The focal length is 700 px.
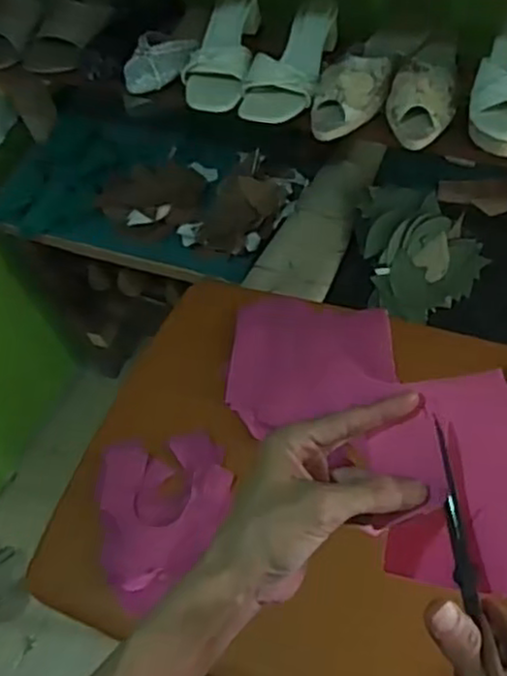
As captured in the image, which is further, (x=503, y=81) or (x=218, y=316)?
(x=218, y=316)

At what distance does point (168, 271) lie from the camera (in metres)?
1.224

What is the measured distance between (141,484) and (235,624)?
45.5cm

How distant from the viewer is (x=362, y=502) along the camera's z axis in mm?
399

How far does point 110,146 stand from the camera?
1.326m

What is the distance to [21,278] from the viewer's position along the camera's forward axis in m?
1.490

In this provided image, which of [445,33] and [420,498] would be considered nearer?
[420,498]

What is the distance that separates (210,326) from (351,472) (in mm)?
520

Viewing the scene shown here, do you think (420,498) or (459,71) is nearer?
(420,498)

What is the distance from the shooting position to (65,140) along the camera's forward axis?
1313mm

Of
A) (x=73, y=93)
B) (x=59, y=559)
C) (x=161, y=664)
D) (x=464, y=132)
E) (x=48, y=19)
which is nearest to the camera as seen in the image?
(x=161, y=664)

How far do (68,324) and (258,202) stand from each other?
67.0cm

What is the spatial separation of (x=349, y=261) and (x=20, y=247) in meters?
0.719

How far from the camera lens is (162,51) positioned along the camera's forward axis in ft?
3.286

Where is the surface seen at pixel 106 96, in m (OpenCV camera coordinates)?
(-0.272, -0.454, 1.338)

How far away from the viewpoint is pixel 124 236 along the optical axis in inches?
47.56

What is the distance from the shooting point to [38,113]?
1.329 m

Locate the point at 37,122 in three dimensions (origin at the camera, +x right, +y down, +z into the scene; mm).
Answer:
(-394, -399, 1329)

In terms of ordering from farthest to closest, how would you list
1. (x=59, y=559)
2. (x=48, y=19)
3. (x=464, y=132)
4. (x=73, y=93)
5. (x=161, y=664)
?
(x=73, y=93) > (x=48, y=19) > (x=464, y=132) > (x=59, y=559) > (x=161, y=664)

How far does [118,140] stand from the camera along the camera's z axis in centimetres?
133.2

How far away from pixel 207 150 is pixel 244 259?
30.2 centimetres

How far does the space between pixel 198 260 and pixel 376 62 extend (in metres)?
0.430

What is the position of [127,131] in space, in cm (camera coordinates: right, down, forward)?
(-23.3, -39.0, 134.2)
